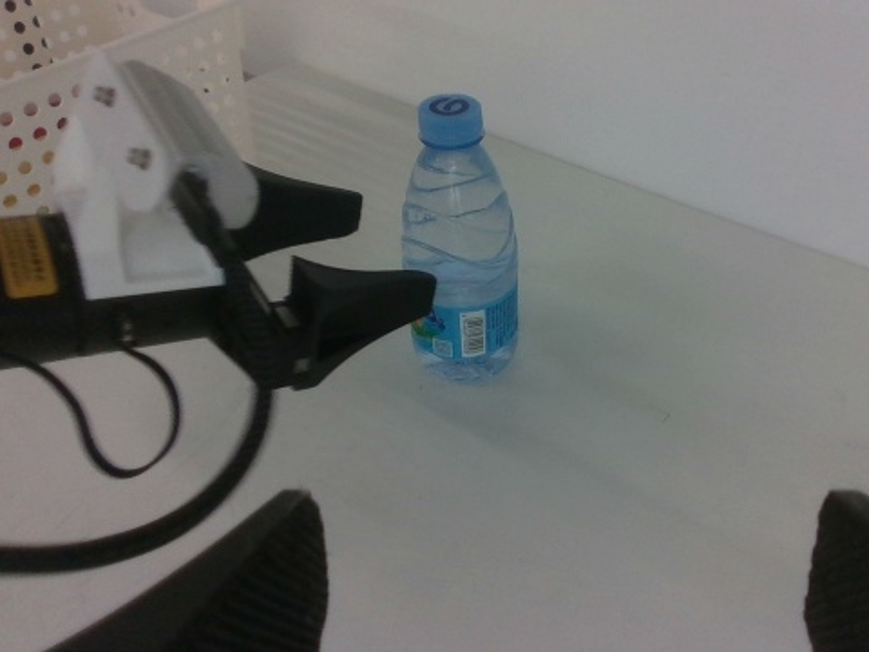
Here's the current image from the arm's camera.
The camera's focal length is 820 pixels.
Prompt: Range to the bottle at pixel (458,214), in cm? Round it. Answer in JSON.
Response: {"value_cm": 40}

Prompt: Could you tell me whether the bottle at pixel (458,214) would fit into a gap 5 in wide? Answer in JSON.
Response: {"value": true}

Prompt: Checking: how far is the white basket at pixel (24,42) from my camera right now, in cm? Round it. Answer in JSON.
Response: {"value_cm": 62}

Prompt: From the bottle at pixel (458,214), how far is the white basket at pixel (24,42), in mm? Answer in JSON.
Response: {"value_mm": 440}

